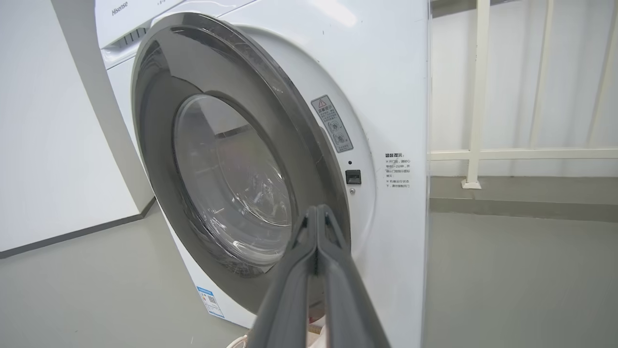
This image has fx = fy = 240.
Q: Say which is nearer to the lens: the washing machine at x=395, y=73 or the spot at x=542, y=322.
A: The washing machine at x=395, y=73
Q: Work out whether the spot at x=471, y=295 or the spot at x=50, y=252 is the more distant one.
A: The spot at x=50, y=252
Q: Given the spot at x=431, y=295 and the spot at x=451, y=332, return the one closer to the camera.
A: The spot at x=451, y=332
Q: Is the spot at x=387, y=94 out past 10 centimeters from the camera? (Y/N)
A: Y
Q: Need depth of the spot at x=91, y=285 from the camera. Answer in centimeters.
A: Around 107.1 centimeters
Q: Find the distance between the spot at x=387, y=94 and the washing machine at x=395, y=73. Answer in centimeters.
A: Around 2.4 centimeters
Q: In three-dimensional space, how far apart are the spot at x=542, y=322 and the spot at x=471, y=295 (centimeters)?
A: Around 16.8 centimeters
